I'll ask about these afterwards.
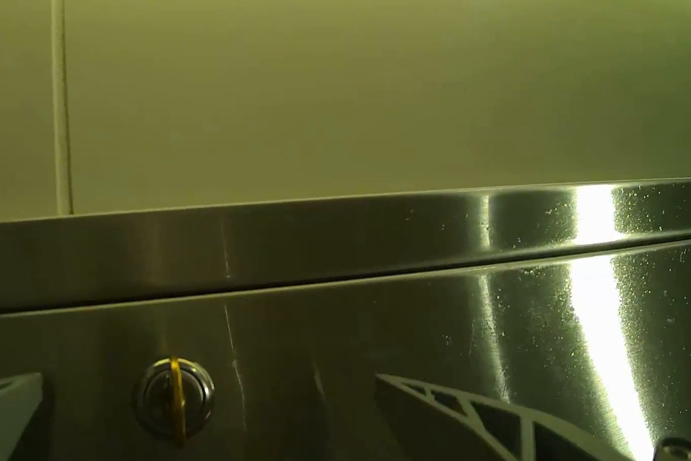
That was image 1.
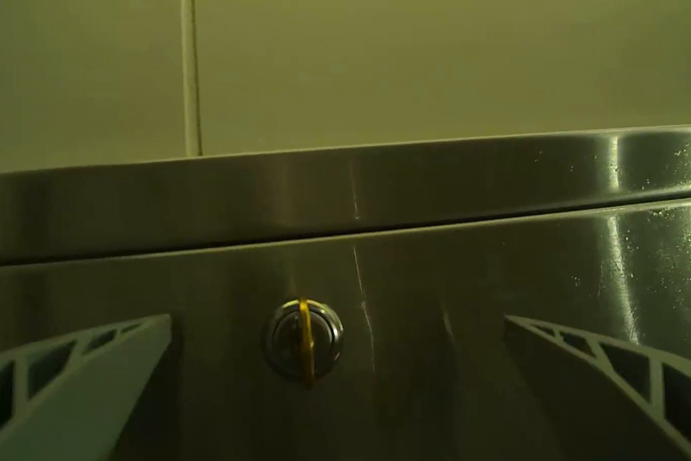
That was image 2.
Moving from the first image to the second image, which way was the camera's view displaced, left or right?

Left.

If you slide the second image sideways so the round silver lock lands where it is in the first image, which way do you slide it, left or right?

Left.

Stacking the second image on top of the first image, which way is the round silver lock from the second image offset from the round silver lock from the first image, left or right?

Right.

